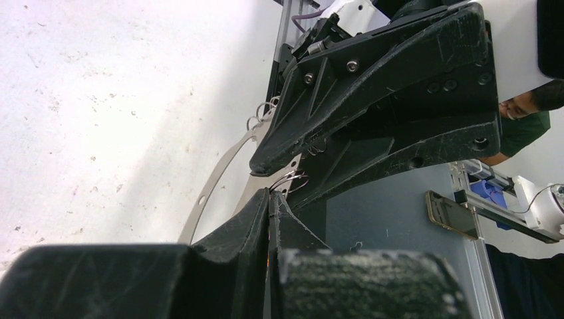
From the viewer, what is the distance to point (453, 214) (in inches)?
24.66

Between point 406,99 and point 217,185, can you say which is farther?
point 217,185

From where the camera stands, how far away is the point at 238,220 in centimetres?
10.1

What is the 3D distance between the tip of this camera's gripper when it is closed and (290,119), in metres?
0.04

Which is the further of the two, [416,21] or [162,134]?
[162,134]

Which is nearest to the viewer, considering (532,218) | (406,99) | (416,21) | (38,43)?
(416,21)

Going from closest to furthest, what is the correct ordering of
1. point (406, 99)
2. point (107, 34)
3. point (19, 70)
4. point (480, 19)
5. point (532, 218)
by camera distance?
point (480, 19) < point (406, 99) < point (19, 70) < point (107, 34) < point (532, 218)

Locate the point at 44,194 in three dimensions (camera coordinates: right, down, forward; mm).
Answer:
(-240, 32, 289)

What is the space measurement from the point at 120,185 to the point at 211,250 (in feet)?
1.00

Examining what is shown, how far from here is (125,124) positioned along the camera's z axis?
35.9cm

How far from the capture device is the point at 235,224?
0.10 meters

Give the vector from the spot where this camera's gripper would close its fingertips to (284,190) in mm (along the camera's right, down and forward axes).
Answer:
(8, -1, 14)

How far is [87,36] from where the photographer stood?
1.250 feet

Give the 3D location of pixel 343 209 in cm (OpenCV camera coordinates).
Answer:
(10.6, 7.8, 48.3)

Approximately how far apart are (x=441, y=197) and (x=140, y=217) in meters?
0.60

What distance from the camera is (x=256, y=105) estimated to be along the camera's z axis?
48.2cm

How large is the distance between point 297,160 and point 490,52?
0.11m

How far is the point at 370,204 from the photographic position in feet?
1.71

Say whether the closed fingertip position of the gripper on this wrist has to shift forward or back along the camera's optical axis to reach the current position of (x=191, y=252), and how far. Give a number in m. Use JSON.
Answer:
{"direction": "back", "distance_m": 0.110}

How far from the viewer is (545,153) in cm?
137.0

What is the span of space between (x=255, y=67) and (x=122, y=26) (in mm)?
213

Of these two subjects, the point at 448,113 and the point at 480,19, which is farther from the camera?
the point at 448,113

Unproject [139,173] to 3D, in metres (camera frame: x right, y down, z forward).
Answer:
(-0.169, 0.013, 0.343)

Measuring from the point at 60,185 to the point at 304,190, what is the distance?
282mm

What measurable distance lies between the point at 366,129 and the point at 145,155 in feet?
0.93

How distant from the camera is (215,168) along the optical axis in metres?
0.40

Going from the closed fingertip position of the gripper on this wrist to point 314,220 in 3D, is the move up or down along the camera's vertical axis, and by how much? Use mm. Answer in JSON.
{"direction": "down", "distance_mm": 71}
